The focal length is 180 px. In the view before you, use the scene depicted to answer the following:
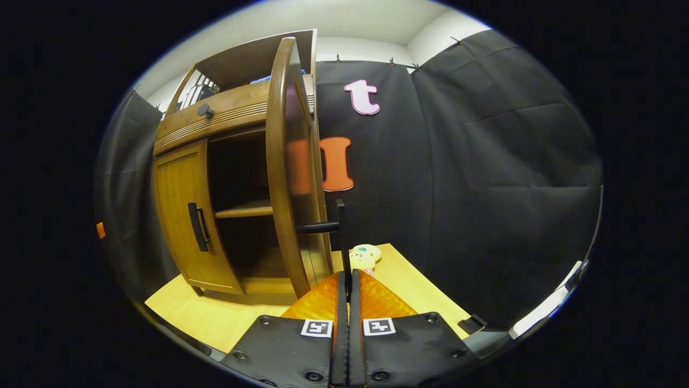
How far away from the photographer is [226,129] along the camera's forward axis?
0.31m

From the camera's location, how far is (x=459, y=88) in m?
0.60

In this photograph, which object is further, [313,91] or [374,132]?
[374,132]

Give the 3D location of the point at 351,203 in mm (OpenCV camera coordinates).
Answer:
(32, 38, 979)

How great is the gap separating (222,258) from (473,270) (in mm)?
1043

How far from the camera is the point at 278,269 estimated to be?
54.0cm

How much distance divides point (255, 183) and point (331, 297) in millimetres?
740

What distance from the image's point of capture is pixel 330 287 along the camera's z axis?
10.8 centimetres

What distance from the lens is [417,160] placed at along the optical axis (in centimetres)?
97.0

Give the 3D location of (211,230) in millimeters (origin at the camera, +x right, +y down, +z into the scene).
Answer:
(-356, 98, 343)

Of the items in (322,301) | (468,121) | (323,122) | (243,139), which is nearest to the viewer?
(322,301)

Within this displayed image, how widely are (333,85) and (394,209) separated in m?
0.96

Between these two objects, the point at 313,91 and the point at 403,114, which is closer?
the point at 313,91

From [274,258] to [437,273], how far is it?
3.119 ft

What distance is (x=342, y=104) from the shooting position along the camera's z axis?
892 mm

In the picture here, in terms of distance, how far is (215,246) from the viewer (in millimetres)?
353

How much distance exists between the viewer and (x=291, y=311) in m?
0.07
